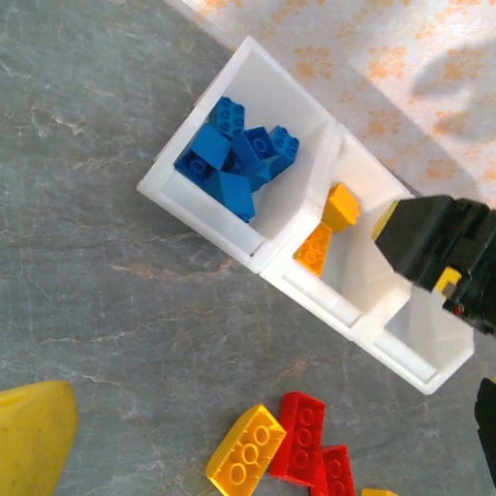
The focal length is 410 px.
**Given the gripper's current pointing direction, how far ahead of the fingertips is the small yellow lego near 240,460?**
11.9 centimetres

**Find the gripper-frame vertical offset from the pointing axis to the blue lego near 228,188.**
down by 3.3 centimetres

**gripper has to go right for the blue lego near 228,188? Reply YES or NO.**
NO

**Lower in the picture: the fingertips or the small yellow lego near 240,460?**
the small yellow lego near 240,460

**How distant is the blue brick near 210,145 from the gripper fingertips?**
29.4 centimetres

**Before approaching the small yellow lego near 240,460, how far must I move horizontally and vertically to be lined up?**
left by 2.3 centimetres, down by 18.3 centimetres

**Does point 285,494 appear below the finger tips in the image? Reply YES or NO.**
YES

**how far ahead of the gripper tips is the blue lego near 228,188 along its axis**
26.7 centimetres

